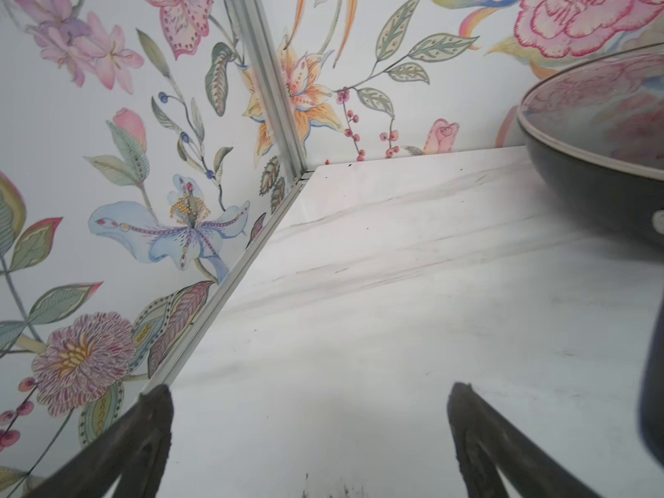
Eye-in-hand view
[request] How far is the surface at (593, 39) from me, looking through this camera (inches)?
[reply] about 14.6 in
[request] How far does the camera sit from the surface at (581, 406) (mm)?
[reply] about 181 mm
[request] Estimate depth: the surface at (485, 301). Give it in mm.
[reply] about 246 mm
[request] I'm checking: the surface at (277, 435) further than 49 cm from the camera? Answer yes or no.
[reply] no
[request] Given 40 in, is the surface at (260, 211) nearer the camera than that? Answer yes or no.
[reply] yes
